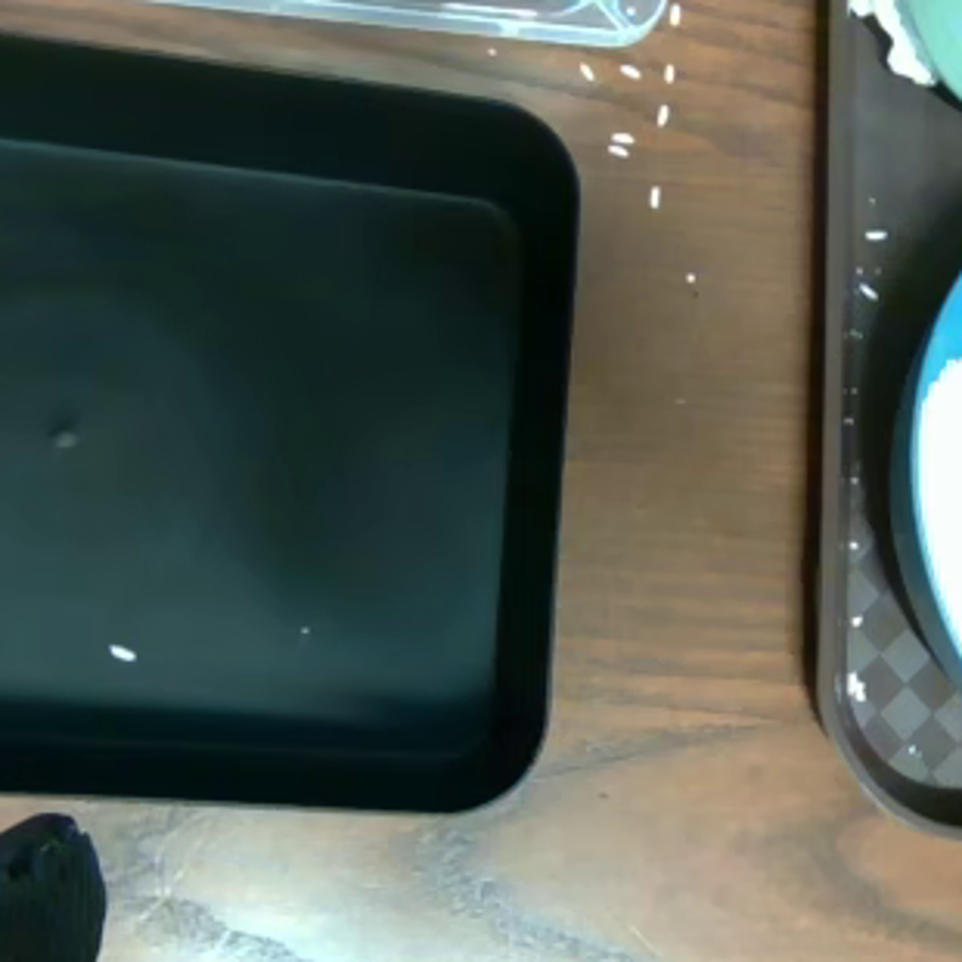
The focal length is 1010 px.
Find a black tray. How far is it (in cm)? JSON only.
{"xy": [63, 333], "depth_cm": 27.6}
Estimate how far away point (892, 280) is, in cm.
31.9
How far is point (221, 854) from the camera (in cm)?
26.8
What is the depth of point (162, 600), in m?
0.271
